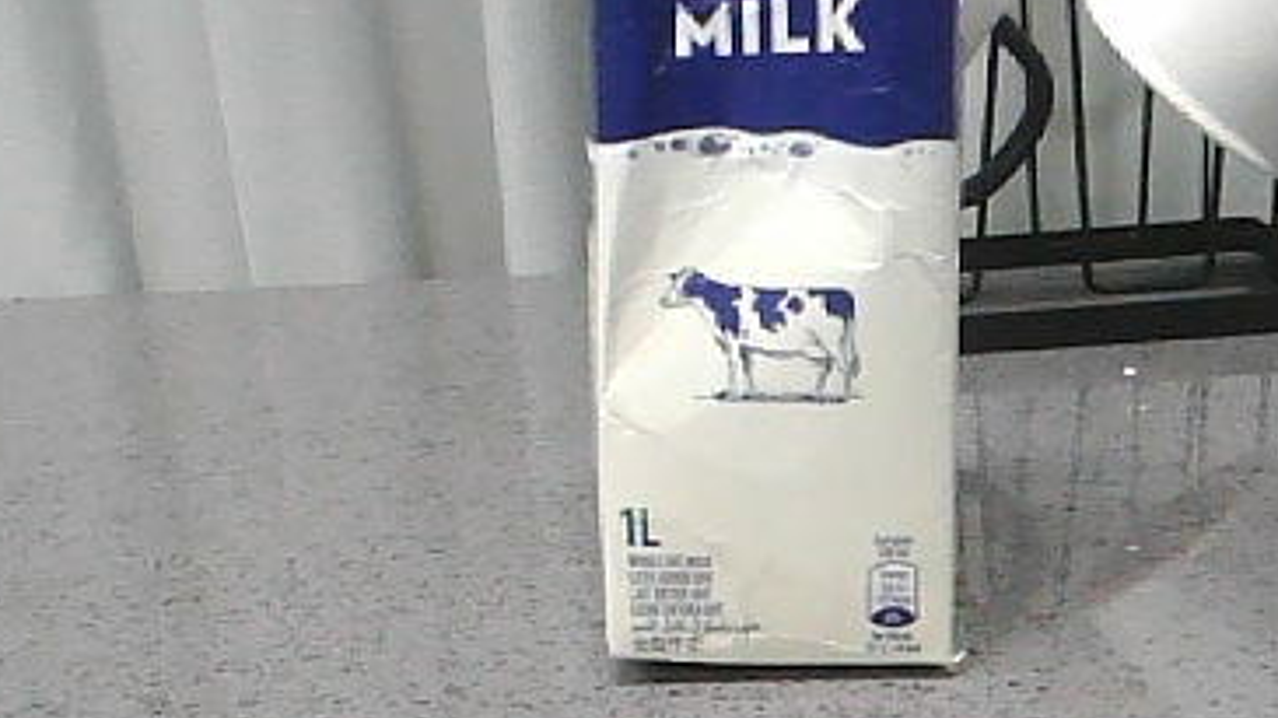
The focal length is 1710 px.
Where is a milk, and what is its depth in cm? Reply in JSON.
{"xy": [779, 239], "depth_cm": 33.3}
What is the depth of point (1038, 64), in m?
0.571
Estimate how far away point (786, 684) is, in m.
0.368
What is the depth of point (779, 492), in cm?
35.1
